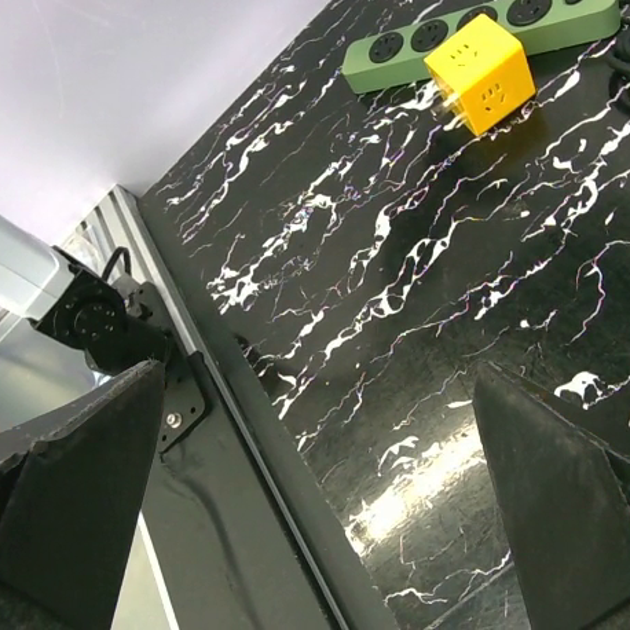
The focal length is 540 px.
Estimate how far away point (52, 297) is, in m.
0.427
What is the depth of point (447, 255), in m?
0.434
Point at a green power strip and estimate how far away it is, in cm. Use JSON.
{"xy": [572, 11], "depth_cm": 42.6}
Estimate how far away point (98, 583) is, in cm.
10.6
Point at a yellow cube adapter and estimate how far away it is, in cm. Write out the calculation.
Location: (480, 73)
Endpoints: (453, 36), (511, 110)
Span in the image = √((511 - 453)² + (110 - 36)²) = 94 px
Real span ≈ 7.6 cm
Depth = focal length · real span / span in the image = 540 · 7.6 / 94 = 43.7 cm
